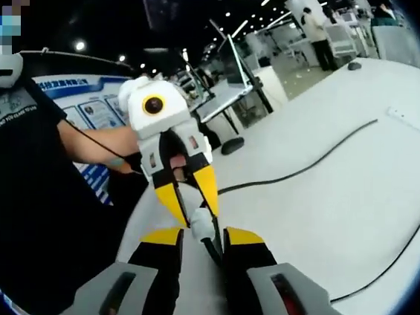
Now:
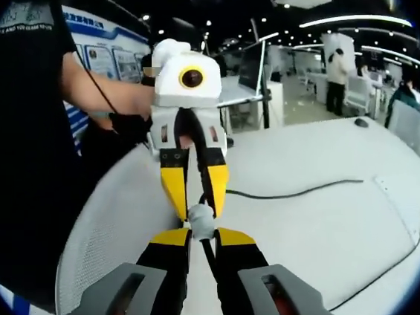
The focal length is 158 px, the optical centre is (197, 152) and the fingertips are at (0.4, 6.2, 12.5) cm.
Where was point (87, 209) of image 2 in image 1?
[123, 244]
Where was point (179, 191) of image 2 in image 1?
[173, 202]
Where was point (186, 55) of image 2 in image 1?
[142, 87]
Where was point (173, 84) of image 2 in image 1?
[142, 116]
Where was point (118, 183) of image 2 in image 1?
[146, 215]
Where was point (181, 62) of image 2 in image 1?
[139, 95]
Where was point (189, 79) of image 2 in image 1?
[151, 107]
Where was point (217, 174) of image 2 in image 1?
[203, 177]
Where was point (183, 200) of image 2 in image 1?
[179, 210]
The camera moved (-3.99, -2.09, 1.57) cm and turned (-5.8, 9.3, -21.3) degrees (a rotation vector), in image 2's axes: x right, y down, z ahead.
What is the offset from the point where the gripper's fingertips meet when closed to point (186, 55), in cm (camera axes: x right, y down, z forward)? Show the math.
Match in image 1: (142, 87)
Lens distortion: noticeable, but triangulation still works here
Without the rotation = (142, 87) rotated by (5.8, -9.3, 21.3) degrees = (143, 40)
Shift in x = 143 - 186 = -43 px
Pixels from centre = 143 - 197 = -54 px
Depth = (focal length × move right - pixels from centre × move ahead) / shift = (158 × (-3.99) - (-54) × 1.57) / (-43) = (-630.42 - (-84.78)) / (-43) = -545.64 / (-43) = 12.7 cm
Right of the camera ≈ -1.0 cm
Down from the camera ≈ -9.2 cm
From the fingertips = (right, down, depth) - fingertips = (-1.0, -9.2, 12.7) - (0.4, 6.2, 12.5) = (-1.4, -15.4, 0.2) cm
Would closing now pinch that exact spot? no
